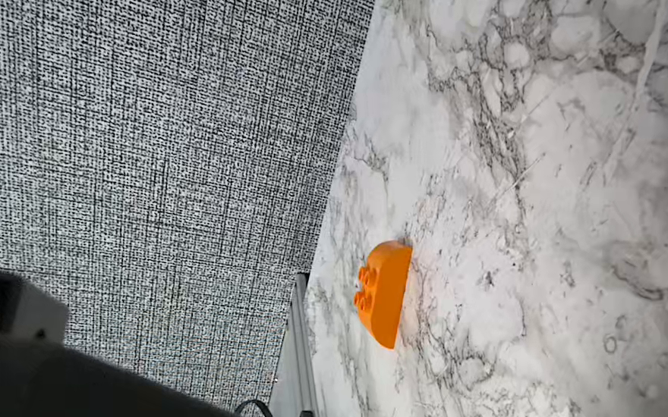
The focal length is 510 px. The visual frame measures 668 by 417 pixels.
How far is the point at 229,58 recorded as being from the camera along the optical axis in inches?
24.24

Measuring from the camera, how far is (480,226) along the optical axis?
9.45 inches

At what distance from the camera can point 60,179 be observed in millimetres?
663

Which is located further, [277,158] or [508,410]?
[277,158]

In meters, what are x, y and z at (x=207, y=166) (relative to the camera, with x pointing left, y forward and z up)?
(0.136, 0.663, 0.040)

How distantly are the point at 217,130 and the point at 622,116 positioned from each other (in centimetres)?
53.5

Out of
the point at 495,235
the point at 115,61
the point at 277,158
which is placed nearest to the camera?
the point at 495,235

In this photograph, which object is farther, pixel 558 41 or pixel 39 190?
pixel 39 190

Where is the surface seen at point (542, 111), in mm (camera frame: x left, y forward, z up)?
(-87, 207, 38)

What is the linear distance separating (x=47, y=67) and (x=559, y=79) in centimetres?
55.3

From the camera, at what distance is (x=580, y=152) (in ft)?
0.578

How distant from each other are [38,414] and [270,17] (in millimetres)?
556

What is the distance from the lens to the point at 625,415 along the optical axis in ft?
0.427

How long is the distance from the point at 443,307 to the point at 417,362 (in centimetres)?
4.1

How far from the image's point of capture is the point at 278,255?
717mm

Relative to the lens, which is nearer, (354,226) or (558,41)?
(558,41)

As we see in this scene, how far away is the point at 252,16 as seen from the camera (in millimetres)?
600

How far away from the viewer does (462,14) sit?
31.1cm

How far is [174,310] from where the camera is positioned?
74.8cm

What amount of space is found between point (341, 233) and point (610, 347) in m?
0.382

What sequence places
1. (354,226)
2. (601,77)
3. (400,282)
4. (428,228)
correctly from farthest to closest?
(354,226)
(400,282)
(428,228)
(601,77)

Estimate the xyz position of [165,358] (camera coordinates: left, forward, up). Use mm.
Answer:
(229, 782, -204)
